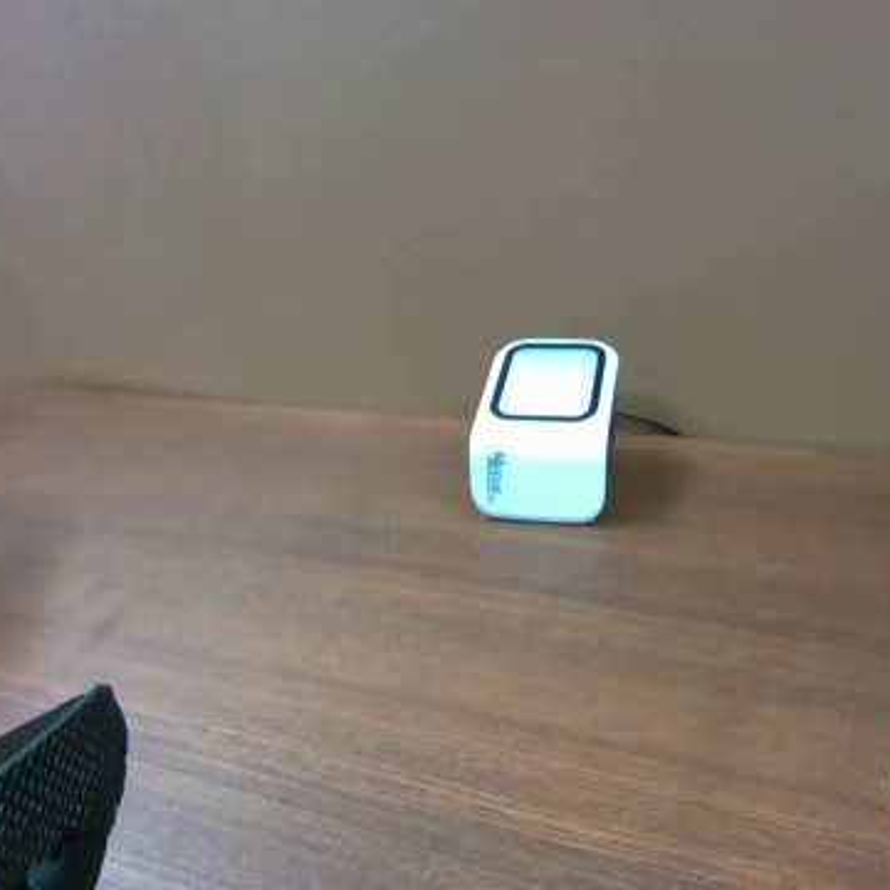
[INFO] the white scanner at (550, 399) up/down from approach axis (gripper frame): Down by 12.5 centimeters.
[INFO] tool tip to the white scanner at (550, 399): 44.7 centimeters.
